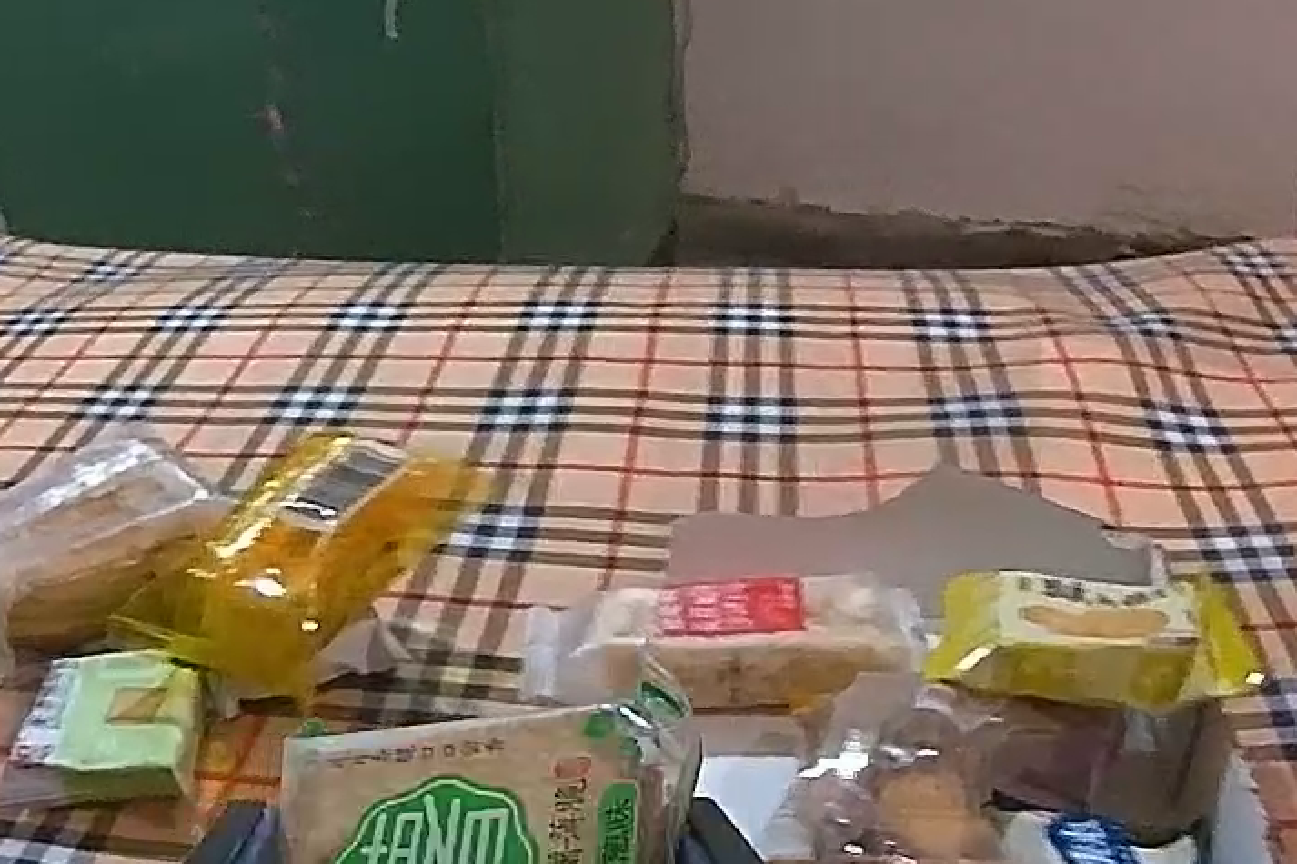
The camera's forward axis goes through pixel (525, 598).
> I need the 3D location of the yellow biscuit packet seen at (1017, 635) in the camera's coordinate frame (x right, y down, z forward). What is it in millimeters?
(141, 35, 326)
